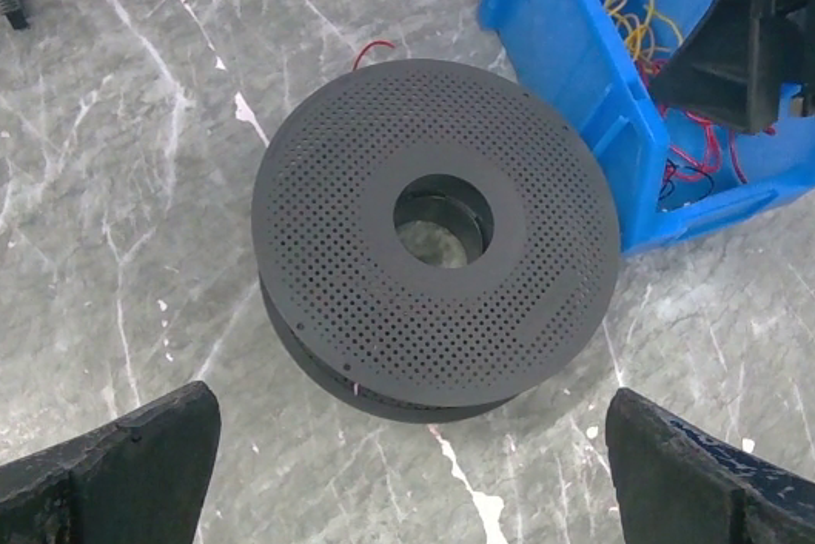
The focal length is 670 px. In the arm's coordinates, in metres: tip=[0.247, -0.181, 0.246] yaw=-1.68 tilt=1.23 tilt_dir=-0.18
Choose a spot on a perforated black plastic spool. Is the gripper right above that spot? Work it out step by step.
Perforated black plastic spool: at (441, 336)
Spot straight below the gripper: (340, 485)
Gap right in the picture ≈ 0.042 m
Gap up in the picture ≈ 0.069 m
Picture right, in the arm's axes = (cos(yaw), sin(yaw)) = (cos(-1.68), sin(-1.68)) = (-0.109, -0.994)
Picture up, in the arm's axes = (-sin(yaw), cos(yaw)) = (0.994, -0.109)
Move = gap right × picture right + gap up × picture up = 0.042 × (-0.109, -0.994) + 0.069 × (0.994, -0.109) = (0.064, -0.049) m
Goal = tip + move = (0.247, -0.181) + (0.064, -0.049) = (0.311, -0.230) m
Distance to move = √(0.064² + (-0.049)²) = 0.081 m
Lined up (within 0.02 m)? 0.081 ≥ 0.02, so no
